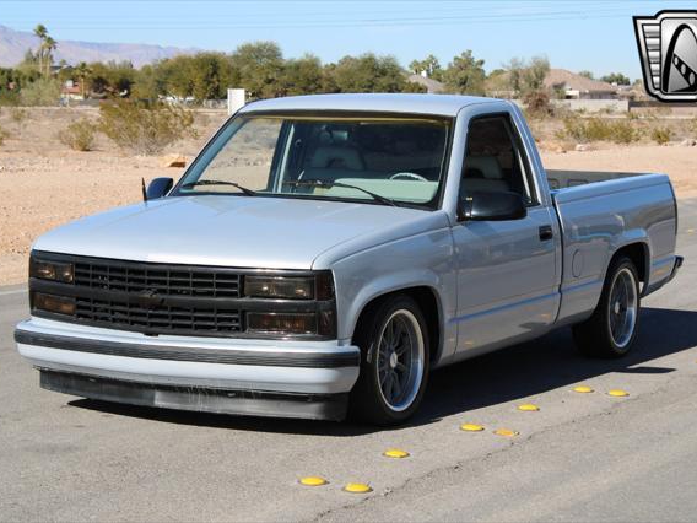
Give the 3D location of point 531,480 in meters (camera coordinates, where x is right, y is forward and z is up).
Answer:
(0.85, 6.49, -1.02)

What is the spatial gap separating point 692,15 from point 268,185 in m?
34.7

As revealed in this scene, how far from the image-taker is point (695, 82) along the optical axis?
52.0 meters

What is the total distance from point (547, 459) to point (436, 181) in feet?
6.20

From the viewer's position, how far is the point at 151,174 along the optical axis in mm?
31958

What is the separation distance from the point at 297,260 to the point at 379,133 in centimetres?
179

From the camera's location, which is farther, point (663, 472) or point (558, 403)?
point (558, 403)

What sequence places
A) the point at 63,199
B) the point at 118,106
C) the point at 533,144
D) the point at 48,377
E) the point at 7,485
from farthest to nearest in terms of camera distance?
the point at 118,106 → the point at 63,199 → the point at 533,144 → the point at 48,377 → the point at 7,485

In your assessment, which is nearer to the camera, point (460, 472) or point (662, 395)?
point (460, 472)

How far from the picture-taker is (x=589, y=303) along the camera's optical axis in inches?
369

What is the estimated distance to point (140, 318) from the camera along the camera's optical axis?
7.06 metres

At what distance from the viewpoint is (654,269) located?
33.9 feet

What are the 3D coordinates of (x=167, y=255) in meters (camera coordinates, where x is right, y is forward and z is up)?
(-0.90, 6.96, 0.03)

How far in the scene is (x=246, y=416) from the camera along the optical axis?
25.1 ft

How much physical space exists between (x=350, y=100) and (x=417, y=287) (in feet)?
5.44

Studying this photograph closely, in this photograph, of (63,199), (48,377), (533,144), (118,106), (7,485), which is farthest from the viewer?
(118,106)

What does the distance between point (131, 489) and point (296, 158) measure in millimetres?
2984

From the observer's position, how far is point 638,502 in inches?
244

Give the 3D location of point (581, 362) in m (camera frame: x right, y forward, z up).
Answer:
(1.63, 9.77, -0.71)

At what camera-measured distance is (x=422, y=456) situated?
6.90m

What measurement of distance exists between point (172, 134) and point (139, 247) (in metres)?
35.8

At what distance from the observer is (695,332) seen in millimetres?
11058

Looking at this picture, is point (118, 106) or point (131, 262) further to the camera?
point (118, 106)
